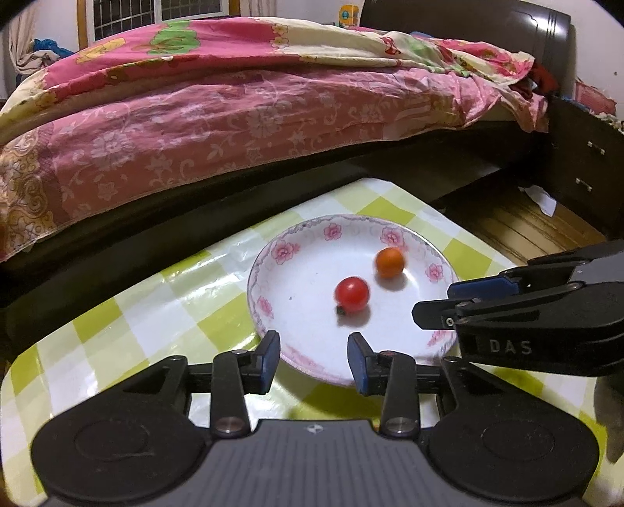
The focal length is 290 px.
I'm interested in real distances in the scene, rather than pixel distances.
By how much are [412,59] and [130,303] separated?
2.007ft

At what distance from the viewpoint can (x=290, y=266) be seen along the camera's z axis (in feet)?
0.893

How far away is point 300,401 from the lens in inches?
7.75

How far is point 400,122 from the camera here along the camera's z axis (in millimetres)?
388

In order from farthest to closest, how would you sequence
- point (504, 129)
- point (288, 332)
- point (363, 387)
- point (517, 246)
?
point (517, 246) → point (504, 129) → point (288, 332) → point (363, 387)

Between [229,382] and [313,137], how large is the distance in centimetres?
31.8

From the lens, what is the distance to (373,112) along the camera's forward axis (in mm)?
351

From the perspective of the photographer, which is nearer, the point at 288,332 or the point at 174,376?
the point at 174,376

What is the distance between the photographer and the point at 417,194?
513 millimetres

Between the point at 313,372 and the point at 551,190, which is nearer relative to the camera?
the point at 313,372

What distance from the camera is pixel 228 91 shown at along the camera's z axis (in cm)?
25.4

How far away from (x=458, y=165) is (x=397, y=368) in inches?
24.15

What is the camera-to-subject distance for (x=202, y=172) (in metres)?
0.267

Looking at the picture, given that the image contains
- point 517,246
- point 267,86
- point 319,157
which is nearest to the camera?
point 267,86

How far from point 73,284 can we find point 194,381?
0.784 ft

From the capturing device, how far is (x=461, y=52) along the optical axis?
0.787 m

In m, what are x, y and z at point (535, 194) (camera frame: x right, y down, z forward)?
(0.995, -0.341, 0.992)

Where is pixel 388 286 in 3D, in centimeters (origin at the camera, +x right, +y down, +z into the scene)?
(6.9, 1.5, 26.4)

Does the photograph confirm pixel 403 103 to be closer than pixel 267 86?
No

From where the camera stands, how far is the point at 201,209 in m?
0.279

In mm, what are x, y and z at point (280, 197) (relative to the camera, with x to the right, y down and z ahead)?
(-39, -86, 333)

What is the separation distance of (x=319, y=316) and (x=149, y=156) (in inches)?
8.47

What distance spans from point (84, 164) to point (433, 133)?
525 mm
